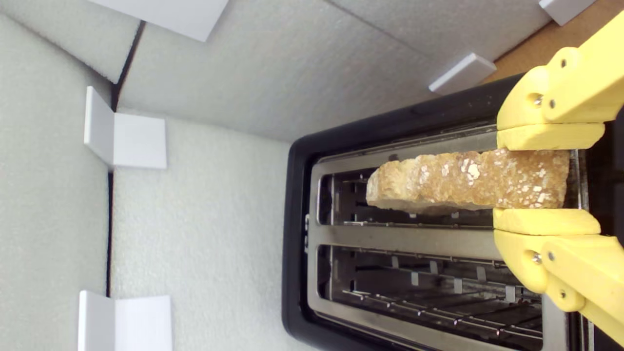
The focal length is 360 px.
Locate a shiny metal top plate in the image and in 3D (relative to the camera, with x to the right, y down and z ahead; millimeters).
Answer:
(399,239), at (85, 48, 312)

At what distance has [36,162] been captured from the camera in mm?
332

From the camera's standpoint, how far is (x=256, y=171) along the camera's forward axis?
58.1 centimetres

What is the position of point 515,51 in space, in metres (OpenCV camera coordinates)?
(0.302, -0.185, 0.512)

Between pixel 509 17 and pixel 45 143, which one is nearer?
pixel 45 143

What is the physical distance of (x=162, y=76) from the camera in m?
0.46

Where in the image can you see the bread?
[465,182]

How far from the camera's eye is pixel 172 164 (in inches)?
19.85

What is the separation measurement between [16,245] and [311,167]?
0.29m

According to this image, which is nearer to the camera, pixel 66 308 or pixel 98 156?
pixel 66 308

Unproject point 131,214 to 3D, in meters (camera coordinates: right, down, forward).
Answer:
(-0.207, 0.038, 0.446)

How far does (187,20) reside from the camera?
0.38 m

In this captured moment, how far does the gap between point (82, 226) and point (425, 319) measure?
33.9 cm

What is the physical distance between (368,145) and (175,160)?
0.938 ft

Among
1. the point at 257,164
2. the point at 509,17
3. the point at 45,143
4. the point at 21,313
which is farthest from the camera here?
the point at 257,164

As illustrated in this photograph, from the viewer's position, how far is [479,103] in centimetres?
26.9

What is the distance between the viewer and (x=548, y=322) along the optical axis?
8.63 inches

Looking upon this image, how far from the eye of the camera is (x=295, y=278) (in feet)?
1.39

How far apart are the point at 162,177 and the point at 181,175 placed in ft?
0.08
